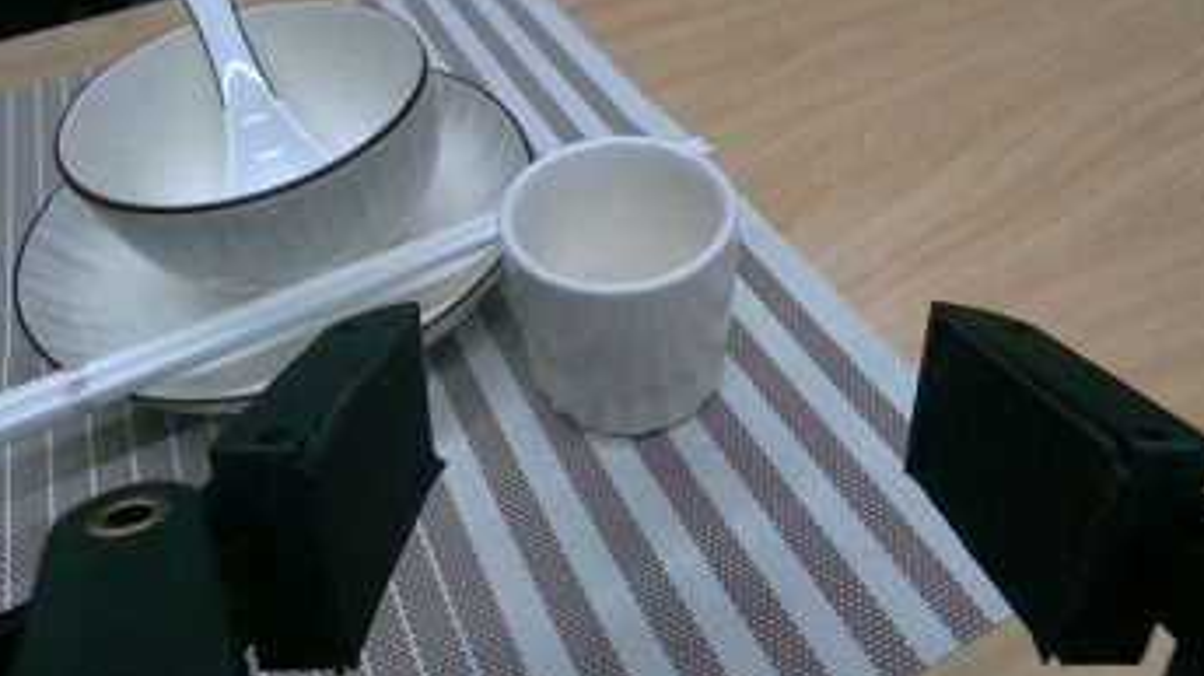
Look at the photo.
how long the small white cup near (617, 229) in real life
0.087 m

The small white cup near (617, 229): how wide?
0.061 m

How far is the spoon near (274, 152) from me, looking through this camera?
0.269 m

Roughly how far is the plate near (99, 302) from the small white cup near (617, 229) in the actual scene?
0.192 m

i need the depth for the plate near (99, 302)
0.272 m

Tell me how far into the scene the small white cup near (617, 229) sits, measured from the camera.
0.237 m

